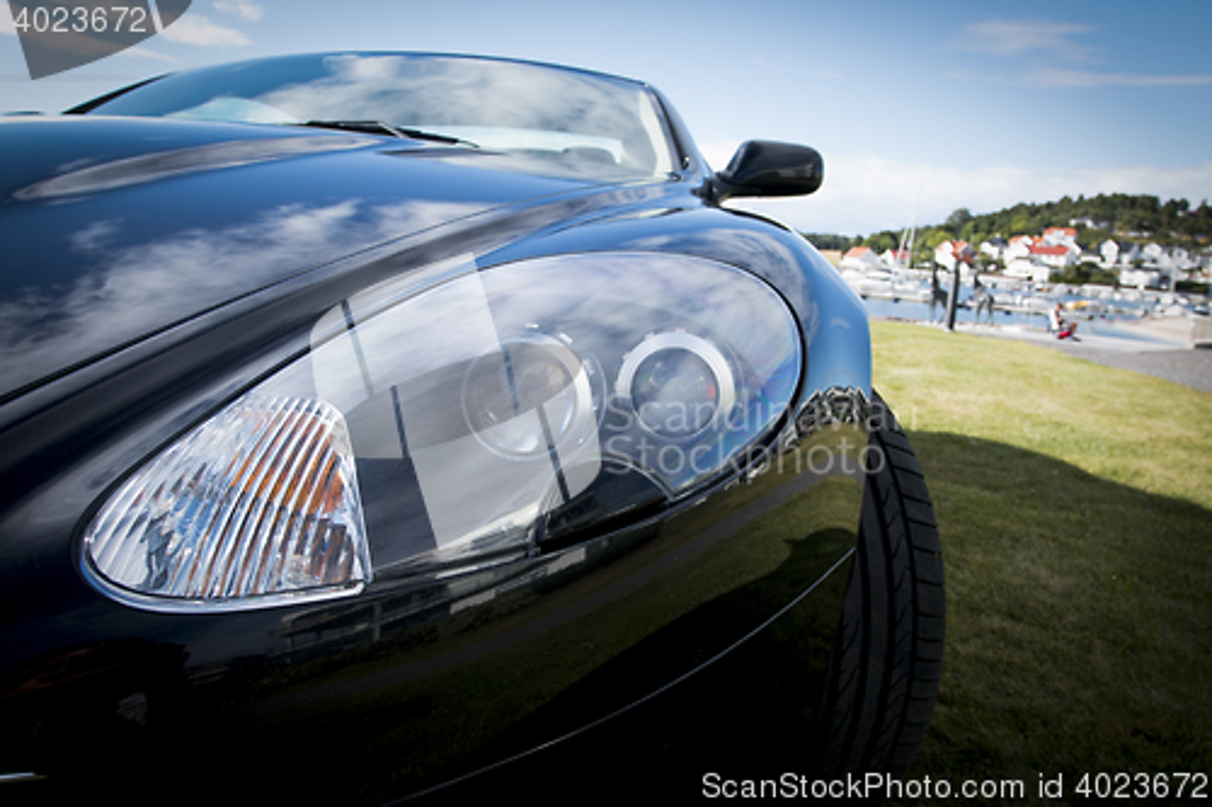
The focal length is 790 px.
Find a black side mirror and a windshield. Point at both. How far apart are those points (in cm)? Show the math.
Black side mirror: pixel (769, 170), depth ≈ 136.3 cm
Windshield: pixel (432, 107), depth ≈ 141.9 cm
Gap across the image ≈ 60.5 cm
Depth gap = 141.9 - 136.3 = 5.6 cm
Distance = sqrt(gap across the image^2 + depth gap^2) = sqrt(60.5^2 + 5.6^2) = 60.8 cm
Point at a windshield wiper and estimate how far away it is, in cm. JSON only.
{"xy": [391, 132], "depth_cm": 123.5}
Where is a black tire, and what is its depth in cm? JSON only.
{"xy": [888, 619], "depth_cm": 99.8}
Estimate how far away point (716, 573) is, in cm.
74.2
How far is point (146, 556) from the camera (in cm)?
57.1
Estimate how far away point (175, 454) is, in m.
0.60
